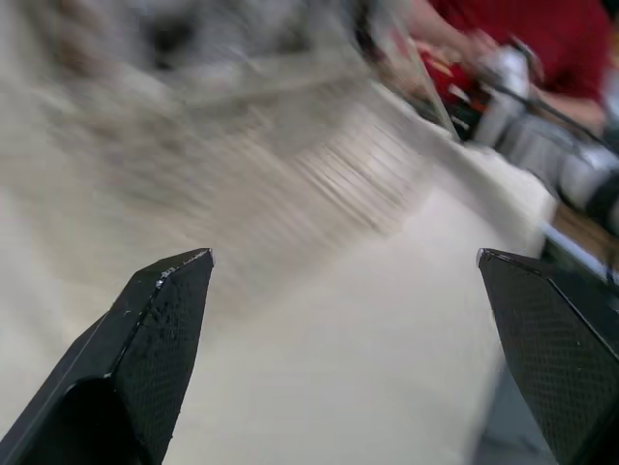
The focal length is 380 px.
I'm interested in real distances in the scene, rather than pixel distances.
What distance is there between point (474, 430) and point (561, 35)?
0.963 metres

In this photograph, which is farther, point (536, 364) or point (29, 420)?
point (536, 364)

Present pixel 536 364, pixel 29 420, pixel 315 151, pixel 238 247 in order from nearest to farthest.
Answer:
pixel 29 420 → pixel 536 364 → pixel 238 247 → pixel 315 151

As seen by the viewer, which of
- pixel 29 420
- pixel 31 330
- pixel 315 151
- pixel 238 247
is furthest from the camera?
pixel 315 151

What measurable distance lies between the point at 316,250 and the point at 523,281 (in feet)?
0.782

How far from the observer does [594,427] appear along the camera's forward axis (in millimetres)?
61

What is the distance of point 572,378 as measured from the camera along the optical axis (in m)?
0.066

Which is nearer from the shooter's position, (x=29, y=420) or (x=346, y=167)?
(x=29, y=420)

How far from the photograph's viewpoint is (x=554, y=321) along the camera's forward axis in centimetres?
7.1

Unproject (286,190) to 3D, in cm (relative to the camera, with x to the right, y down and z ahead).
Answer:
(-2.3, -3.7, 35.0)

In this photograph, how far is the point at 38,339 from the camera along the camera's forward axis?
19.7cm

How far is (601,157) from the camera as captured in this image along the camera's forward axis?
38.0 cm

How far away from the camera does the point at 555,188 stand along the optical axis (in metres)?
0.415

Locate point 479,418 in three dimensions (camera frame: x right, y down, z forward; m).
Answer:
(0.116, 0.130, 0.263)

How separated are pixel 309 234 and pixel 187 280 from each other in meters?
0.242

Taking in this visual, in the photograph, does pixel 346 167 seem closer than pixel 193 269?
No

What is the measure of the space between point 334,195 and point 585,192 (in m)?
0.257

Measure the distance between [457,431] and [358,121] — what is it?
1.150 ft

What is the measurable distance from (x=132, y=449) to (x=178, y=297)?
0.028 meters

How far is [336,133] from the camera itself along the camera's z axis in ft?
1.434

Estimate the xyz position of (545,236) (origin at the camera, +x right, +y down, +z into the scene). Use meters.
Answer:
(0.284, 0.007, 0.463)

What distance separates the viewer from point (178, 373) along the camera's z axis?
75mm

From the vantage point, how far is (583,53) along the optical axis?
86.1 cm
